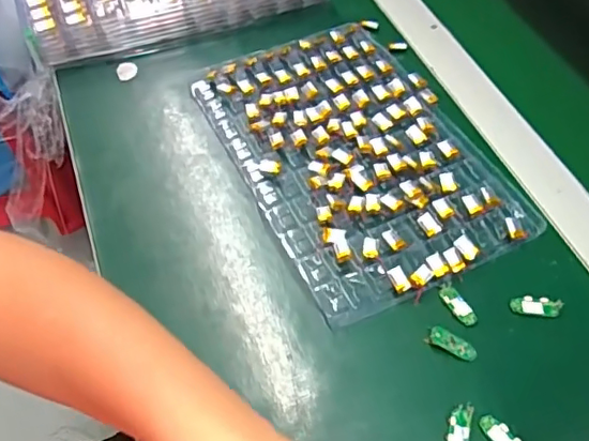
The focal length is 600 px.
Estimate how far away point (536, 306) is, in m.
0.38
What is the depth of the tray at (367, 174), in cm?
45.3
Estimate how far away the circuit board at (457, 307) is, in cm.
37.8
